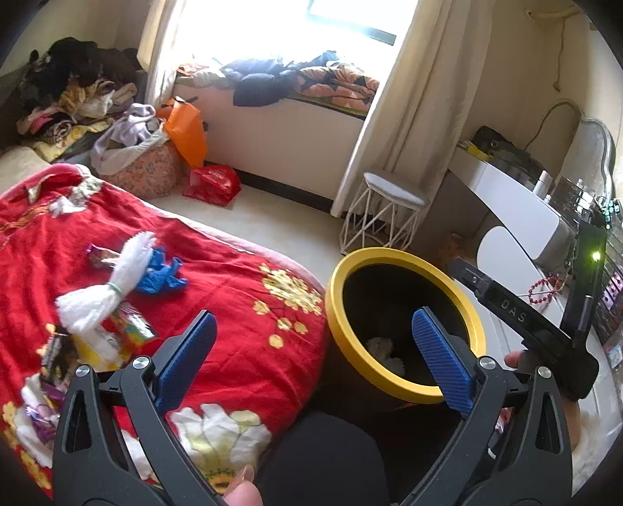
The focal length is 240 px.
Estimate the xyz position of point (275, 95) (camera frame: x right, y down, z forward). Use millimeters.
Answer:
(-201, -869, 1155)

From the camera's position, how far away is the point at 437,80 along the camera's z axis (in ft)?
2.856

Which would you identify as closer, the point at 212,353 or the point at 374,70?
the point at 212,353

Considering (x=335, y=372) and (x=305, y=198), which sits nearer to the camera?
(x=335, y=372)

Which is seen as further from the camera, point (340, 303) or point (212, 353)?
point (340, 303)

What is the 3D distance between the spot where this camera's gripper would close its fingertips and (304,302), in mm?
176

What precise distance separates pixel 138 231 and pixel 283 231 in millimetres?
1022

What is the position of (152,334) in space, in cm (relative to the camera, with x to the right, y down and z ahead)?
(-14.8, 8.1, 17.6)

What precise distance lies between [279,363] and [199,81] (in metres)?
1.725

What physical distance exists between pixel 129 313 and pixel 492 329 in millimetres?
760

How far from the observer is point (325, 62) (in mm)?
1108

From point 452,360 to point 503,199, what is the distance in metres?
0.814

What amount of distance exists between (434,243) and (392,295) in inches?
45.58

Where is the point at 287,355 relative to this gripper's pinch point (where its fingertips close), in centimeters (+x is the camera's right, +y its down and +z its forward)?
(-2.5, 7.9, 10.5)

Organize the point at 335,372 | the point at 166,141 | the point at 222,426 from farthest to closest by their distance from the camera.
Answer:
1. the point at 166,141
2. the point at 335,372
3. the point at 222,426

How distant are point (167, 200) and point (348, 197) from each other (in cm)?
104.2

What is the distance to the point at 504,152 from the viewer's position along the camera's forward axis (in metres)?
0.837

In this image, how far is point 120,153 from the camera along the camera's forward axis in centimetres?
90.5

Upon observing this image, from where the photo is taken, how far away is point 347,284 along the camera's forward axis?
35.6 cm

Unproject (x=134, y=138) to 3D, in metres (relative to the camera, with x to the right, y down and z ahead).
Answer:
(-0.960, -0.595, 0.941)

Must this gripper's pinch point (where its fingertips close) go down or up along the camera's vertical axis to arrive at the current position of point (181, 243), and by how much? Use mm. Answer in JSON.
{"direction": "up", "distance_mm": 41}

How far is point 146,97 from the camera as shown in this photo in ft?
3.678

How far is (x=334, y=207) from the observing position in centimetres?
124.3

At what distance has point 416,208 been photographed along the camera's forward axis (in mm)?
974

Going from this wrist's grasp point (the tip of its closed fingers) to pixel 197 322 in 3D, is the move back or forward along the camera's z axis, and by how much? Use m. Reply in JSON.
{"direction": "back", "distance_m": 0.038}

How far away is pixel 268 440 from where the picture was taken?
16.5 cm

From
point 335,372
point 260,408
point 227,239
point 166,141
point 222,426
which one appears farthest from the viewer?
point 166,141
